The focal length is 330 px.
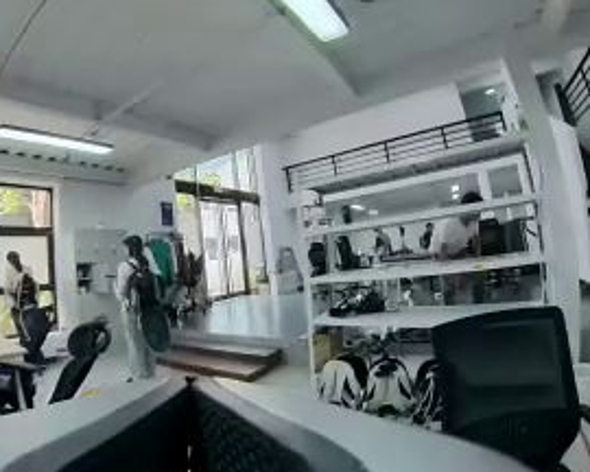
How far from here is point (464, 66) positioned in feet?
9.28

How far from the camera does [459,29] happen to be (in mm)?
2583

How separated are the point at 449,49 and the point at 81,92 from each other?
3.43m

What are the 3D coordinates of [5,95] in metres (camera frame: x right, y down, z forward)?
(-2.222, -1.152, 1.788)

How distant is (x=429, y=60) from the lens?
116.50 inches

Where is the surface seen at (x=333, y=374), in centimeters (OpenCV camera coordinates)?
(33.0, 107.1, 255.9)

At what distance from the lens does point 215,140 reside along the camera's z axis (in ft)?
13.33

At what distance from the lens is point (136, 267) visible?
115.91 inches

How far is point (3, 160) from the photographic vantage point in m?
3.06

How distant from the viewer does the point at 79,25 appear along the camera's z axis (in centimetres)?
158.5

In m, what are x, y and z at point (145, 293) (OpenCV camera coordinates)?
(-1.420, 0.587, 2.931)

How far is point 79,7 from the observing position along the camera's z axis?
144.4cm

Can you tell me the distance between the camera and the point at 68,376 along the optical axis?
1126 mm
